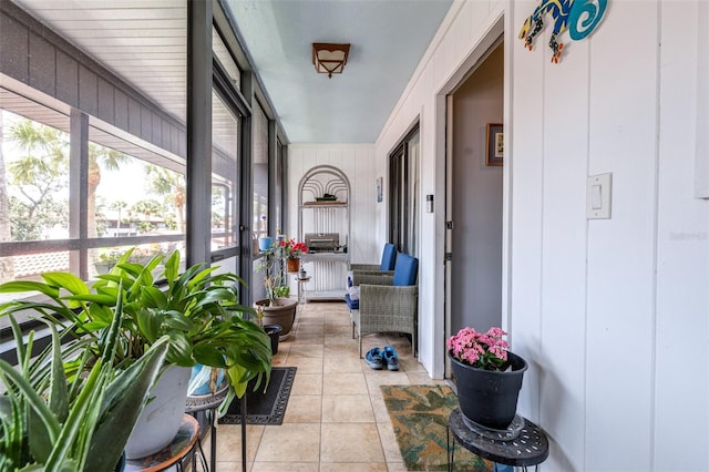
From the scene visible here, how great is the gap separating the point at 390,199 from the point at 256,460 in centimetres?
311

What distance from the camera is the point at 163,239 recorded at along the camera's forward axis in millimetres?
1507

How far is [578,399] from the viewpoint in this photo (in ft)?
3.32

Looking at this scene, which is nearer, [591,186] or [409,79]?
[591,186]

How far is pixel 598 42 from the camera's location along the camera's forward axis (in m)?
0.93

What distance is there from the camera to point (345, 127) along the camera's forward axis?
4.09 m

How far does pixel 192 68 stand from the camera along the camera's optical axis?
1.59m

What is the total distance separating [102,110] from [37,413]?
1.06 metres

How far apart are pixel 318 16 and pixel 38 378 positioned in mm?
2147

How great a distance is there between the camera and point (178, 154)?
5.18 feet

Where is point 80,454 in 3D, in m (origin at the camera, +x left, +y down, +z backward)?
(0.40, 0.32, -0.44)

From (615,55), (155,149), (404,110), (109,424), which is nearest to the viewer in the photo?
(109,424)

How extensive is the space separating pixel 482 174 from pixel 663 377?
1.85 metres

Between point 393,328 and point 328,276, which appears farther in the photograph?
point 328,276

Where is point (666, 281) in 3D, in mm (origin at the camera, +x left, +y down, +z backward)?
(-768, 113, -747)

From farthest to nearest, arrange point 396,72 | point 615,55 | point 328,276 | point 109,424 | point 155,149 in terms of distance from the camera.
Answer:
point 328,276, point 396,72, point 155,149, point 615,55, point 109,424

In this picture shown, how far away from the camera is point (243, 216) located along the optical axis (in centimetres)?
256

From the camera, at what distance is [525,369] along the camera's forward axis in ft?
3.66

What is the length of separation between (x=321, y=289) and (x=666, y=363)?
169 inches

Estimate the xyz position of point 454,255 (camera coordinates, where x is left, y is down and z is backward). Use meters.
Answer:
(-0.78, 0.15, -2.36)

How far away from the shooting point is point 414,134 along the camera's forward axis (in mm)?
3051

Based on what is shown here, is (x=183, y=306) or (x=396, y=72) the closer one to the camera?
(x=183, y=306)

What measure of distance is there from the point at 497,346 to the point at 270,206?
3.22m
